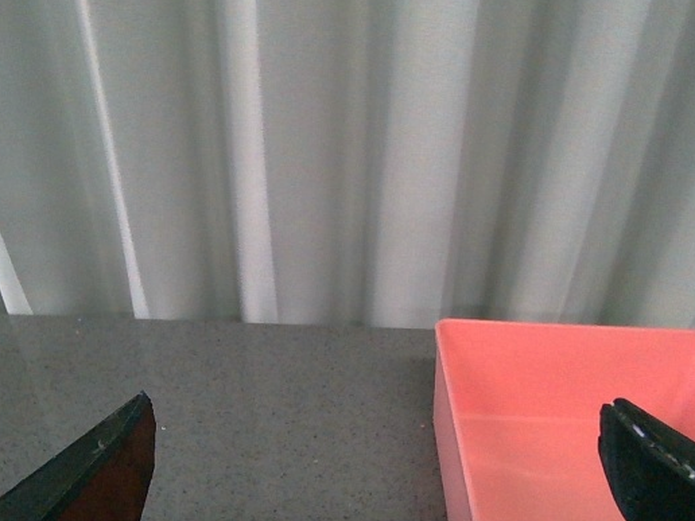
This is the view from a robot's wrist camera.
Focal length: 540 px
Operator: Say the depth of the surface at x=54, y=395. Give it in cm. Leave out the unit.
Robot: 51.7
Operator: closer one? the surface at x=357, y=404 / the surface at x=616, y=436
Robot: surface at x=616, y=436
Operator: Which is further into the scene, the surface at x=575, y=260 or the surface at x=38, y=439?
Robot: surface at x=575, y=260
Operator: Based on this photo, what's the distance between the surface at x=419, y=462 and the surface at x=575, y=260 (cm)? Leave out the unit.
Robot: 29.5
